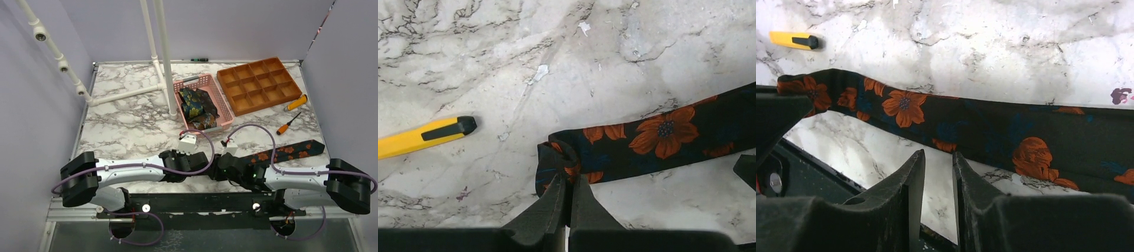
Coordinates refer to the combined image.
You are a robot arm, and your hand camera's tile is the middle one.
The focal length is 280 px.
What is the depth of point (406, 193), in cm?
21.9
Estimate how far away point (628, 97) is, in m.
0.192
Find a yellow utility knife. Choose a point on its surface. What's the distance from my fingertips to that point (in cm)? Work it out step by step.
Where the fingertips would meet: at (571, 181), depth ~ 14.9 cm
Yellow utility knife: at (415, 136), depth ~ 19.7 cm
Forward = object depth - fingertip depth = 19.7 - 14.9 = 4.8 cm
Right of the fingertips ~ -11.3 cm
Down from the fingertips ~ -2.6 cm
Total distance = sqrt(forward**2 + right**2 + down**2) = sqrt(4.8**2 + (-11.3)**2 + (-2.6)**2) = 12.5 cm
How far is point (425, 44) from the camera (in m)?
0.193
